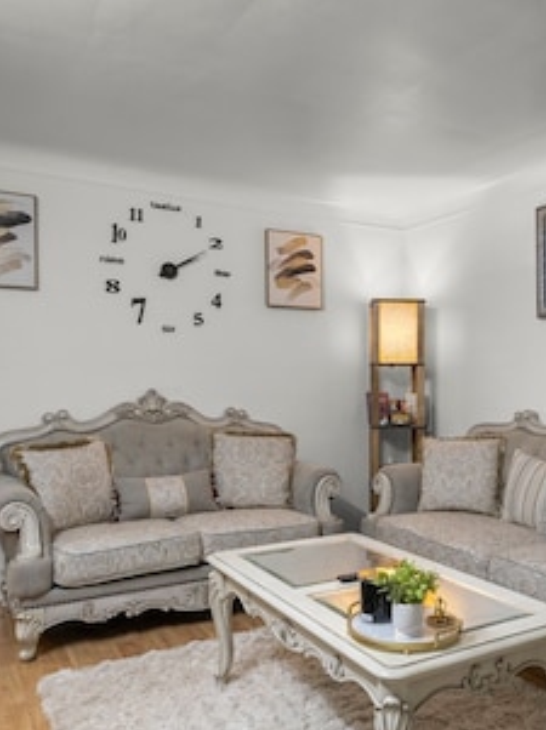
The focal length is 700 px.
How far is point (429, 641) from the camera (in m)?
1.94
